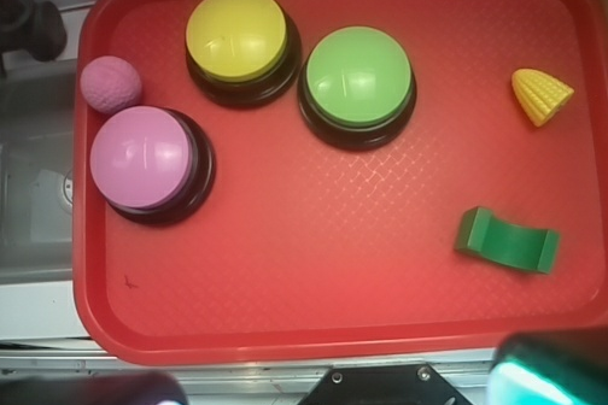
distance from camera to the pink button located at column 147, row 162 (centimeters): 26.1
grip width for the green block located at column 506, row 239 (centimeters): 3.1
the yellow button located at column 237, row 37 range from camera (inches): 10.5
